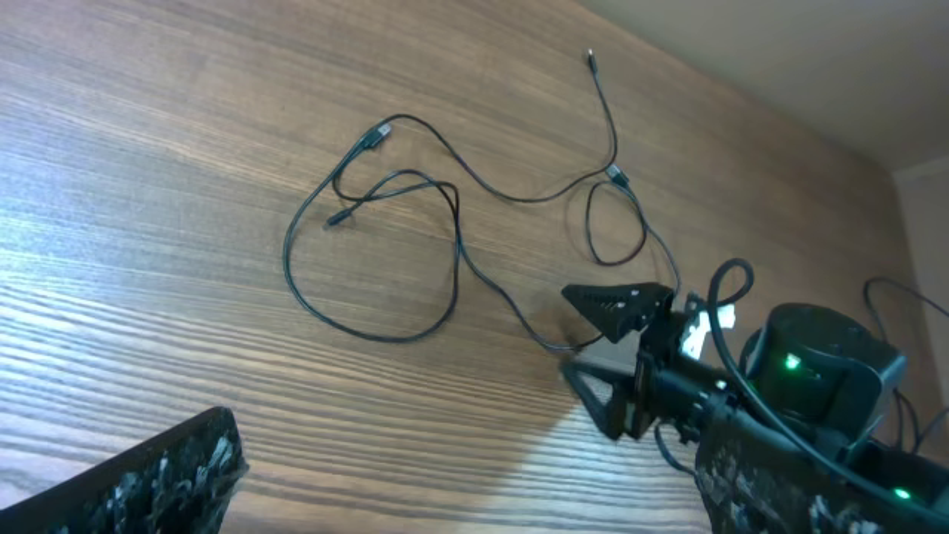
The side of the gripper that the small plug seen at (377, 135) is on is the left.
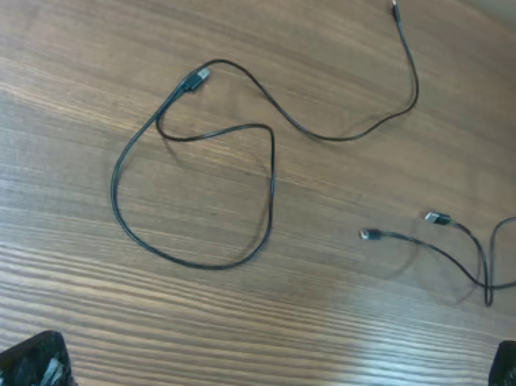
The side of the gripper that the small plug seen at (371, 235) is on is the right.
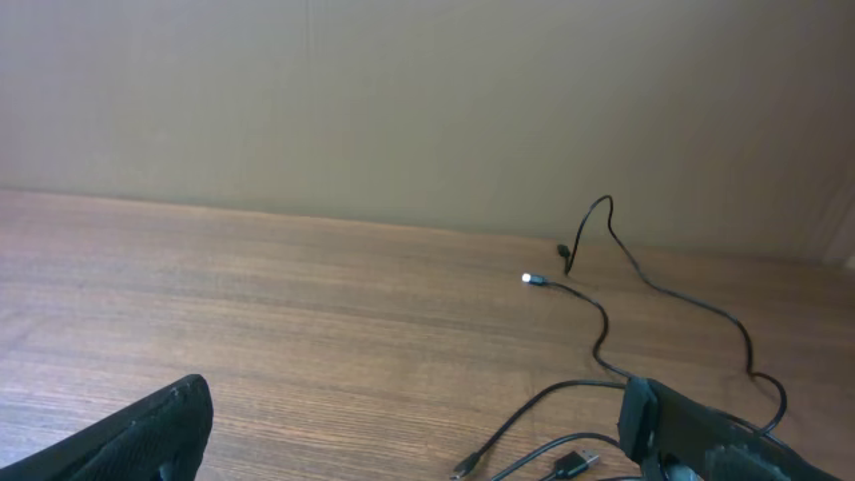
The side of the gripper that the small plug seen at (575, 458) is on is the right.
